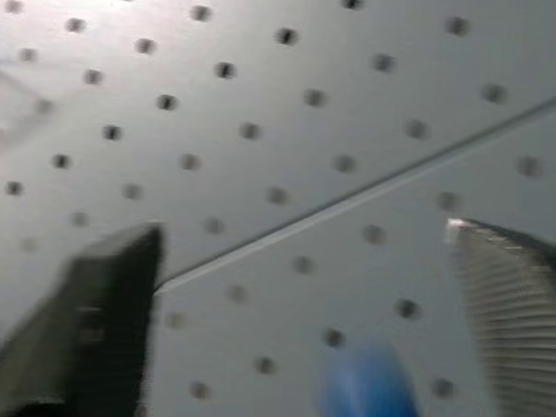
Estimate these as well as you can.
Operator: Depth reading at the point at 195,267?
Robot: The point at 195,267 sits about 8.6 inches away.
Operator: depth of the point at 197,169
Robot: About 8.8 inches.
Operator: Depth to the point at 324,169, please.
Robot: Roughly 8.2 inches from the viewpoint.
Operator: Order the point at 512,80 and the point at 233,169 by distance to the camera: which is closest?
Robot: The point at 512,80 is closer.
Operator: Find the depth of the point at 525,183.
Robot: Estimated at 7.3 inches.
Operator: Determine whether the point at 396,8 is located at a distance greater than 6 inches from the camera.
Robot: Yes
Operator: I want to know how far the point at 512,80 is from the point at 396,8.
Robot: approx 2.1 inches
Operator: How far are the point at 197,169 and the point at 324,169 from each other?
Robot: Best guess: 2.2 inches.
